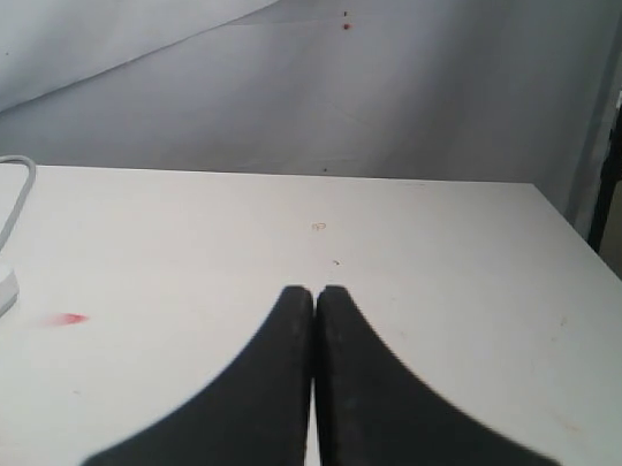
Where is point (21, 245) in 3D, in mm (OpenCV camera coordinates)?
(-269, 11, 532)

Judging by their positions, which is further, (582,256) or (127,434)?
(582,256)

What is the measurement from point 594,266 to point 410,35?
1.619 ft

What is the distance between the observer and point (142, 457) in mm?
57

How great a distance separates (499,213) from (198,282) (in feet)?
1.148

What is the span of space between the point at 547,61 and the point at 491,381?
625 mm

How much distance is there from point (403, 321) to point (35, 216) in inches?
15.15

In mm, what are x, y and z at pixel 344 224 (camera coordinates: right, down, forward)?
(36, -9, 601)

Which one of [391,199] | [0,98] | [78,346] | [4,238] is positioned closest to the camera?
[78,346]

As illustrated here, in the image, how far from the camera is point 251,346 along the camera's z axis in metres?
0.090

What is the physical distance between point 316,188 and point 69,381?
37.0cm

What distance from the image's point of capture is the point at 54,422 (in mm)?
357

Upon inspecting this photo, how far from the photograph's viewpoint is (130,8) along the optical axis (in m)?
0.832

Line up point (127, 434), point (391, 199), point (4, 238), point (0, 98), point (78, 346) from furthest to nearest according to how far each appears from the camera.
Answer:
point (0, 98) > point (391, 199) > point (4, 238) > point (78, 346) > point (127, 434)

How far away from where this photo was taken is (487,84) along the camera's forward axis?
0.899 m

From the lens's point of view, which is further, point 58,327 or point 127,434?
point 58,327

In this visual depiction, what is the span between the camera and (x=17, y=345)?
1.361ft

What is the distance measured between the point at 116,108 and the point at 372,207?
49.8 cm

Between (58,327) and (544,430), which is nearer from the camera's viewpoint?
(544,430)

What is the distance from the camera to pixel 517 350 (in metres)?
0.441

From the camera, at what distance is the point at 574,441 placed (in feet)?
1.207

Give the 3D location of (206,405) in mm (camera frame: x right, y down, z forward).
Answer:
(-13, 21, 72)

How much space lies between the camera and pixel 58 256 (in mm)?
519
